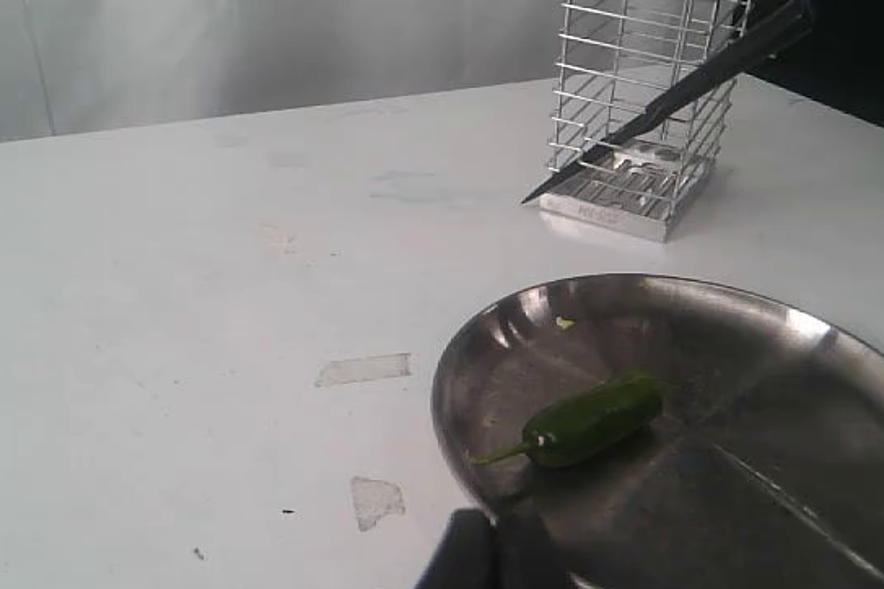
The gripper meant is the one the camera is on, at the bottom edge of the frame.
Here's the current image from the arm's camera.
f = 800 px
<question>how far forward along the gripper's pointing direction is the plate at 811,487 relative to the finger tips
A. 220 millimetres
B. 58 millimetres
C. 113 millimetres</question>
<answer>A.</answer>
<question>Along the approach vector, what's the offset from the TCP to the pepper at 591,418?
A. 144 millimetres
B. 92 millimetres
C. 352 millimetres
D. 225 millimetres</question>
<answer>D.</answer>
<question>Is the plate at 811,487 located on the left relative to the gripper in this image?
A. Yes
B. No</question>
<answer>B.</answer>
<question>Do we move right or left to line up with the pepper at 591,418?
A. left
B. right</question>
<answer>B.</answer>
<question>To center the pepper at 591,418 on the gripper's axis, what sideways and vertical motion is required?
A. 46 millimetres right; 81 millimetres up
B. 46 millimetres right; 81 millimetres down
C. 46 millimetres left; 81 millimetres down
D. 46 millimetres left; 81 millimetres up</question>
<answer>B.</answer>
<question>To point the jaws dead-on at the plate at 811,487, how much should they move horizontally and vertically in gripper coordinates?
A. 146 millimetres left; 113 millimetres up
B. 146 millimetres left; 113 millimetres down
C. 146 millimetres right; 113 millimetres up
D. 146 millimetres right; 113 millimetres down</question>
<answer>D.</answer>
